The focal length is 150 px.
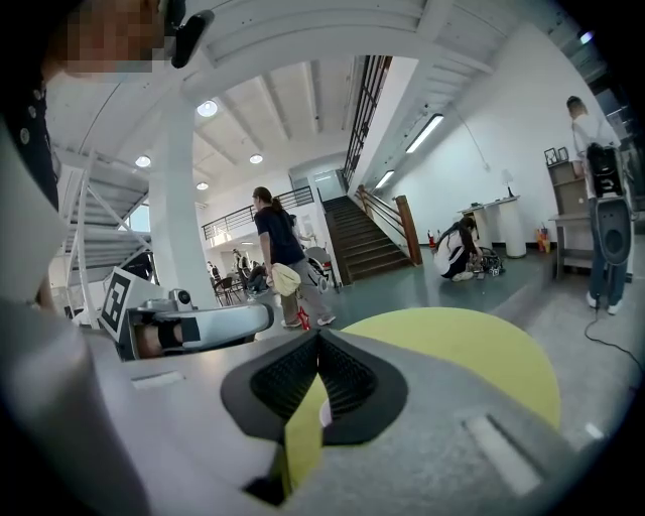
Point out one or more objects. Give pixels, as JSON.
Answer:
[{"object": "walking person", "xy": [274, 237]}]

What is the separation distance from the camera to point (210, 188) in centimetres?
628.2

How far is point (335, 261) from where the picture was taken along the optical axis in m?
2.460

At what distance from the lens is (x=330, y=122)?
5.348 m

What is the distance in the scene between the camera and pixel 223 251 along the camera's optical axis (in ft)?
22.565

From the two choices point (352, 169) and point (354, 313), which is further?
point (352, 169)

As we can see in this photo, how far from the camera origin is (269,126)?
16.522ft

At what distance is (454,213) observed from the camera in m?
2.459

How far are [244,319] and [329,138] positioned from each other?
26.311 ft

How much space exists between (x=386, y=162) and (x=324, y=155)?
370.5cm

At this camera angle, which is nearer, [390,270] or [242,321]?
[242,321]

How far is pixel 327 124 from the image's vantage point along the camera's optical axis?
214.55 inches

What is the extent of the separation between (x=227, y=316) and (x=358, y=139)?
4.563 meters

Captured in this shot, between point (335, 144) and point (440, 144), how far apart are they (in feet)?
17.108

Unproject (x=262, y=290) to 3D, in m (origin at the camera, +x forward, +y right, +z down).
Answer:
(3.960, -1.630, 1.020)

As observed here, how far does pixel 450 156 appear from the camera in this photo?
2.005 metres

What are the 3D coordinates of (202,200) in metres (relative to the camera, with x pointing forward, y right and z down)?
(6.323, -6.092, -2.735)

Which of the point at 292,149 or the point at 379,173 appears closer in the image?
the point at 379,173
